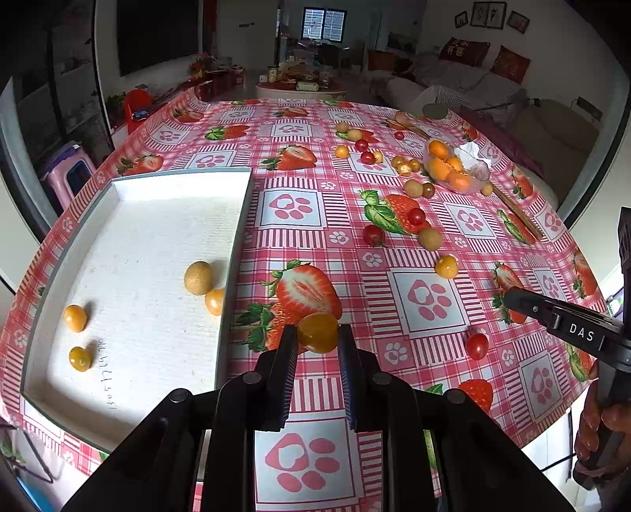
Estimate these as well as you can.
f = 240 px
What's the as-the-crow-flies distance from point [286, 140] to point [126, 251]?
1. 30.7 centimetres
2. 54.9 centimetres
1.
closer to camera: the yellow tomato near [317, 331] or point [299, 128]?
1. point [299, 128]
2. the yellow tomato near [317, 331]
2.
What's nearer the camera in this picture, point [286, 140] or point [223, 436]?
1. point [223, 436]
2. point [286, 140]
1.
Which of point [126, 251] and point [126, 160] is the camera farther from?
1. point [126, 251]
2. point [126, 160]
2.
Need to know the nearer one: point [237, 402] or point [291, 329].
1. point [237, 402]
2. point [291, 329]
1.
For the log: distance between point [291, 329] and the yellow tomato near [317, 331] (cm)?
1.2 centimetres.
